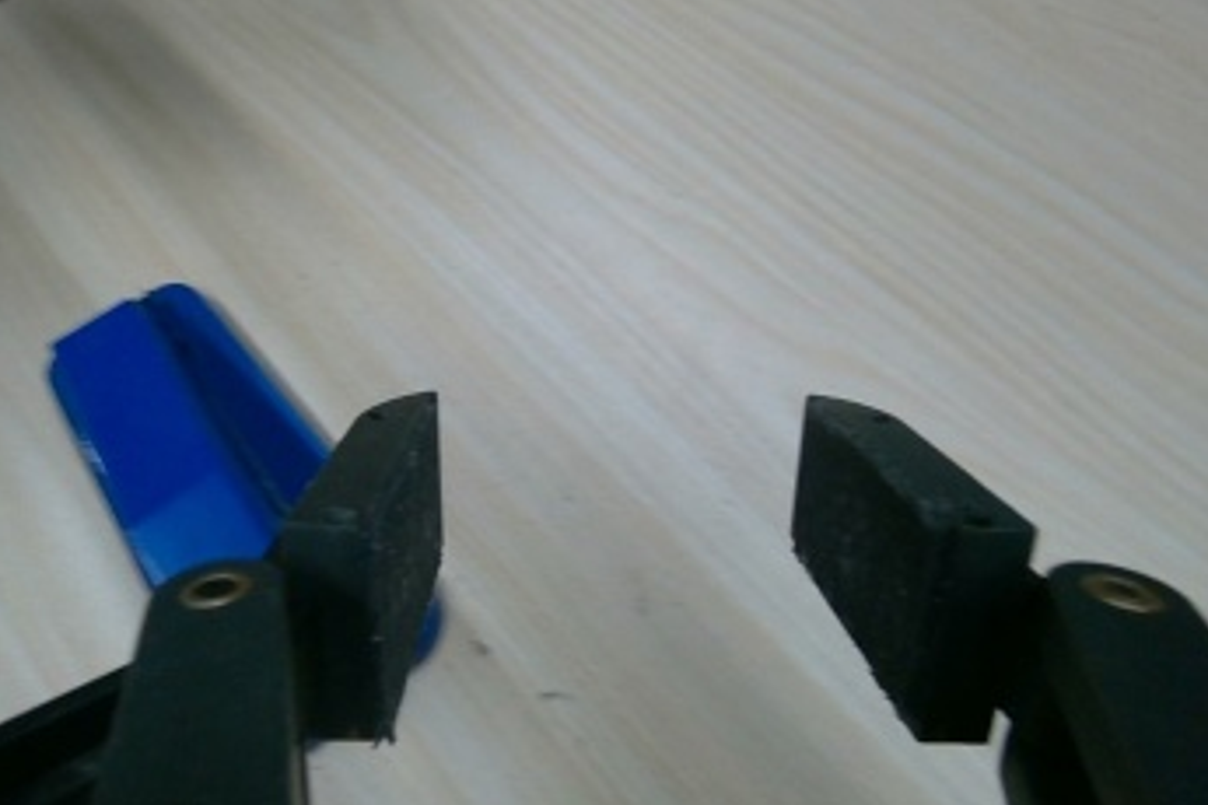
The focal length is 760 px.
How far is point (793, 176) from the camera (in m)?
0.25
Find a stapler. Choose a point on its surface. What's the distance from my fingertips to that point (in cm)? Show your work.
Where the fingertips would meet: at (615, 450), depth ≈ 11.2 cm
Stapler: at (190, 446), depth ≈ 19.9 cm
Ahead = object depth − fingertip depth = 19.9 − 11.2 = 8.7 cm
Right of the fingertips ≈ -10.4 cm
Down from the fingertips ≈ 0.4 cm
Distance = √(ahead² + right² + down²) = √(8.7² + (-10.4)² + 0.4²) = 13.6 cm
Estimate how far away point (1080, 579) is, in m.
0.07
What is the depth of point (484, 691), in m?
0.19
